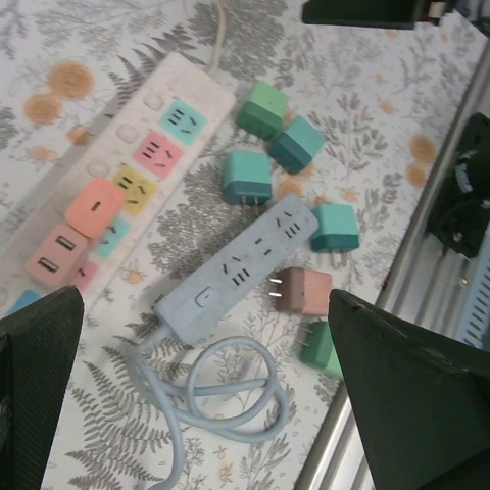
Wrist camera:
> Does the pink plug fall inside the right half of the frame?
no
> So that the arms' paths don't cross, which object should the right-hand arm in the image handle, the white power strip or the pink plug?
the white power strip
